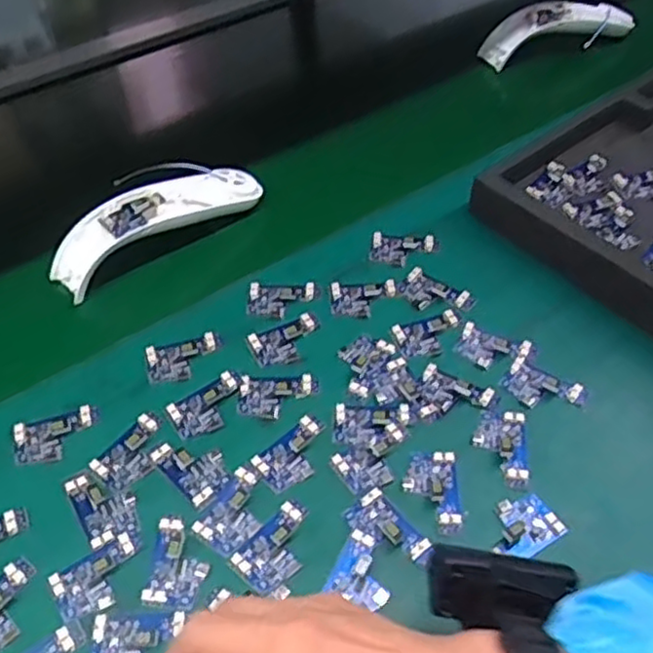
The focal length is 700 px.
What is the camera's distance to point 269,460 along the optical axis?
1.558 feet

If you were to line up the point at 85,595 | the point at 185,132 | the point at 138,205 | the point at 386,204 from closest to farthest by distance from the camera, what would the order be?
the point at 85,595 < the point at 138,205 < the point at 386,204 < the point at 185,132

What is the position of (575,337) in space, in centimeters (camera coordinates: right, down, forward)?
(20.1, 0.9, 57.0)

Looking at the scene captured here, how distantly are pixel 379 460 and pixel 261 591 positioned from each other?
0.117 meters

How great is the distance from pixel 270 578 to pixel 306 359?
0.171m

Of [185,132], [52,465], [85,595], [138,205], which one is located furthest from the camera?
[185,132]

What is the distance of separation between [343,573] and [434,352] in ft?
0.623

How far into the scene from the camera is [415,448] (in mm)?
483

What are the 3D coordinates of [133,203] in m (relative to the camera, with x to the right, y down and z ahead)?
(-0.165, -0.105, 0.599)

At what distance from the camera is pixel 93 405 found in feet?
1.636

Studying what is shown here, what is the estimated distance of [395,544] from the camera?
436 mm

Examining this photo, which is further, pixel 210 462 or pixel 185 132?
pixel 185 132

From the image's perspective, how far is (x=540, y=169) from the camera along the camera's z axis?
666 millimetres

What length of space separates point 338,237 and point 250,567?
437 mm

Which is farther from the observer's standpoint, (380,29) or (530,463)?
(380,29)

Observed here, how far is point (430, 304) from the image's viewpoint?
1.893ft

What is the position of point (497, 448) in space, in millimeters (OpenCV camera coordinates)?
(118, 84, 483)

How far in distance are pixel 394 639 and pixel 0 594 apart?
25.0cm

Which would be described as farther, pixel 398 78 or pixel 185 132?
pixel 185 132

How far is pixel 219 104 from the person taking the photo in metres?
2.140

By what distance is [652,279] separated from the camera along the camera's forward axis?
537 mm

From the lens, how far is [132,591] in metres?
0.414

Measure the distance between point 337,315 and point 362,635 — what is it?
301mm
